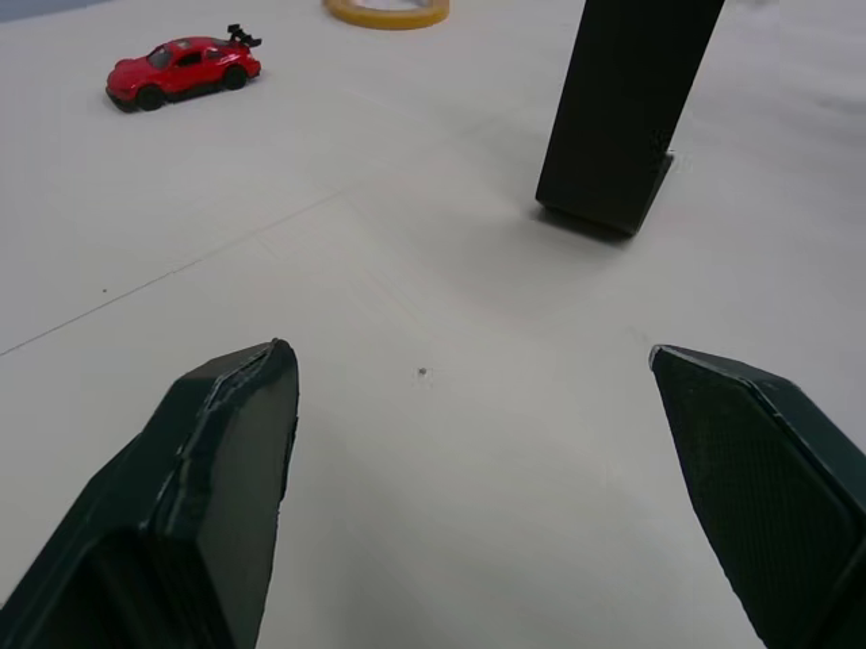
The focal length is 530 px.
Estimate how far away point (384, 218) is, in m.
0.270
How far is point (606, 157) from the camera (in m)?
0.233
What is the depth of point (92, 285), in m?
0.235
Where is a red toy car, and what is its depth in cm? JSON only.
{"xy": [187, 66], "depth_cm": 35.7}
